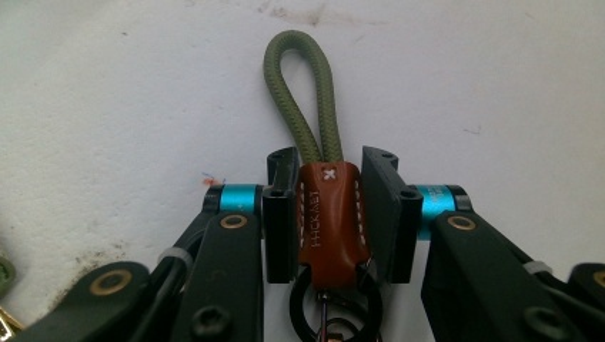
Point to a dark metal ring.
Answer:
(336, 309)

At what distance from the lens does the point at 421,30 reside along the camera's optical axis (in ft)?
0.478

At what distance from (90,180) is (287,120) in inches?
3.06

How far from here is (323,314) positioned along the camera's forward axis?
8.6 cm

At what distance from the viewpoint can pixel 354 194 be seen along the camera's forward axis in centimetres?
9.4

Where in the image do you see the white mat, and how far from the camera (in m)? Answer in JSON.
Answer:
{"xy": [107, 107], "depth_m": 0.128}

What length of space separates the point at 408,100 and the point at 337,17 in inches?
2.19

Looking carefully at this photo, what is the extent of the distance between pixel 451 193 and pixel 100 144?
0.127 m

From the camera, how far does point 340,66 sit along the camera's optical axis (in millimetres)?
137

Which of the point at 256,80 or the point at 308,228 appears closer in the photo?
the point at 308,228

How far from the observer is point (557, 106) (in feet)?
0.424

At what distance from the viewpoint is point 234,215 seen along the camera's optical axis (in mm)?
74

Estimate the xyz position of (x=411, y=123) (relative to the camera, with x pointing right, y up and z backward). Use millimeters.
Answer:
(44, 20, -126)

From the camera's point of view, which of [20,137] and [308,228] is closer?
[308,228]

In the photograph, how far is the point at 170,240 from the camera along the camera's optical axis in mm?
107

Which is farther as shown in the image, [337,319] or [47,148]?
[47,148]

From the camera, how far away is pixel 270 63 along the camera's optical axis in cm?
13.1

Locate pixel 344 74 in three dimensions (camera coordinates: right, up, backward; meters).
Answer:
(0.018, 0.042, -0.135)
